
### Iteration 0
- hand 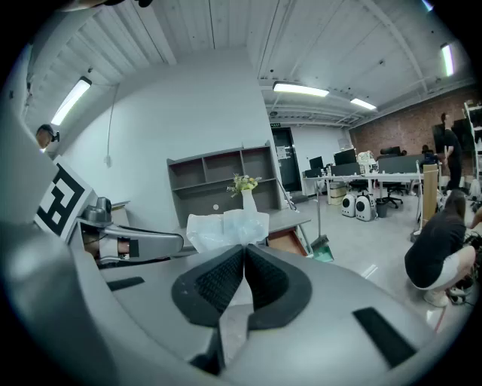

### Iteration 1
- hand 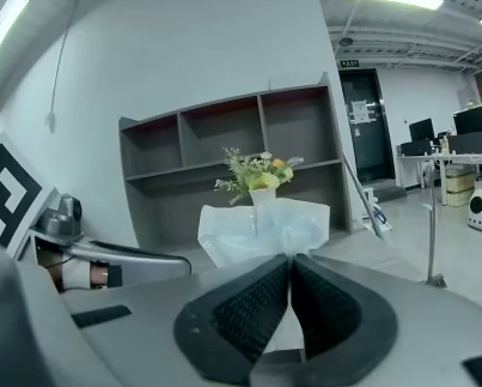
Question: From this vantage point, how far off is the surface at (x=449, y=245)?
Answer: Somewhere near 97.0 centimeters.

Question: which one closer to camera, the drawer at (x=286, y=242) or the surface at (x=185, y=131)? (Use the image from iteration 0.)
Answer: The drawer at (x=286, y=242) sits closer.

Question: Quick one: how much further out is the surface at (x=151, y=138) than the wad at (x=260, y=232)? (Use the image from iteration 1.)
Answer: About 71.2 centimeters further away.

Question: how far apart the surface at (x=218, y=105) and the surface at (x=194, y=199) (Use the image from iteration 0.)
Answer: Around 94.5 centimeters.

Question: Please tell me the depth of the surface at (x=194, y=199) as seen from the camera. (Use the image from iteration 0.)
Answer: Its depth is about 99.5 centimeters.

